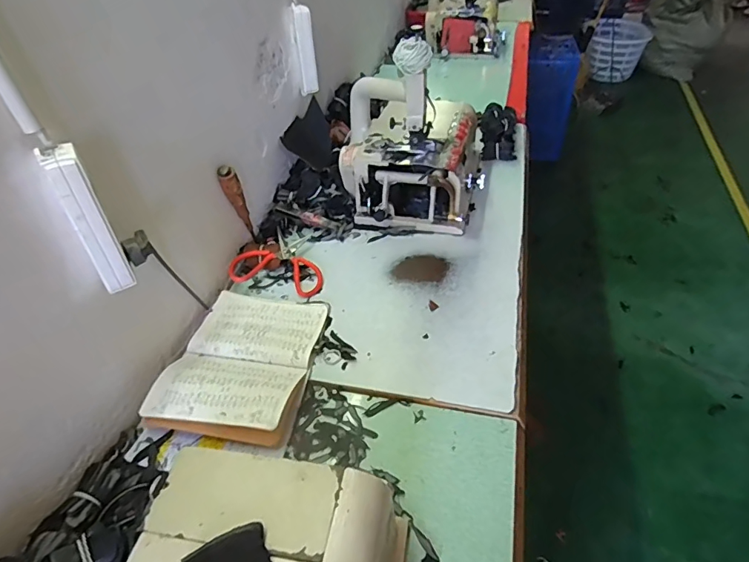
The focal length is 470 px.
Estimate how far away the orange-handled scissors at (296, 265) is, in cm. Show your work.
Opposite edges: (230, 262), (323, 283)
Actual size parallel to the image plane: about 18.5 cm
Size in the image = sqrt((323 - 230)^2 + (283 - 262)^2) = 95 px
Depth = focal length * actual size / size in the image = 470 * 18.5 / 95 = 91.5 cm
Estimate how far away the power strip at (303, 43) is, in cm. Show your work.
Opposite edges: (299, 4), (309, 95)
Actual size parallel to the image plane: about 20.3 cm
Size in the image = sqrt((309 - 299)^2 + (95 - 4)^2) = 92 px
Depth = focal length * actual size / size in the image = 470 * 20.3 / 92 = 103.7 cm
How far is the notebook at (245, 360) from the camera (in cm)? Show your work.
Opposite edges: (252, 296), (208, 436)
Actual size parallel to the image plane: about 23.2 cm
Size in the image = sqrt((252 - 208)^2 + (436 - 296)^2) = 147 px
Depth = focal length * actual size / size in the image = 470 * 23.2 / 147 = 74.2 cm
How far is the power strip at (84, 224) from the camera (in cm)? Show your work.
Opposite edges: (52, 146), (124, 290)
Actual size parallel to the image plane: about 18.1 cm
Size in the image = sqrt((124 - 52)^2 + (290 - 146)^2) = 161 px
Depth = focal length * actual size / size in the image = 470 * 18.1 / 161 = 52.8 cm
